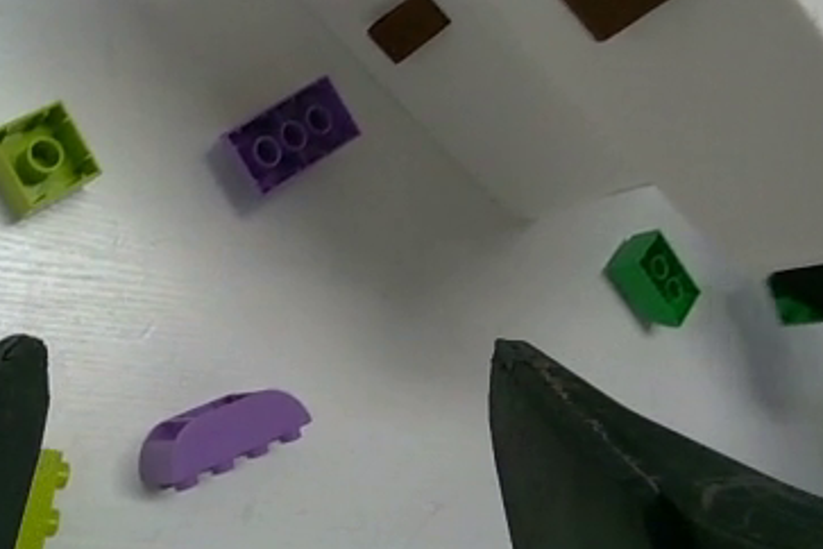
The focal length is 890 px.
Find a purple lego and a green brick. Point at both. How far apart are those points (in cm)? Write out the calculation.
Purple lego: pixel (230, 429), depth ≈ 33.5 cm
Green brick: pixel (37, 159), depth ≈ 34.1 cm
Gap across the image ≈ 12.6 cm
Depth gap = 34.1 - 33.5 = 0.6 cm
Straight-line distance = √(gap across the image² + depth gap²) = √(12.6² + 0.6²) = 12.6 cm
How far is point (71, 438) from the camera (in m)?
0.34
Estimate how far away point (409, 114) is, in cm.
45.1
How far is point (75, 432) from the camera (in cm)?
33.7
